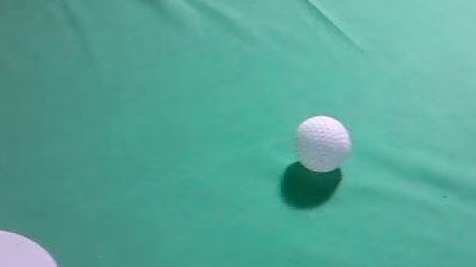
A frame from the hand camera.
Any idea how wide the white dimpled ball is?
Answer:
0.037 m or so.
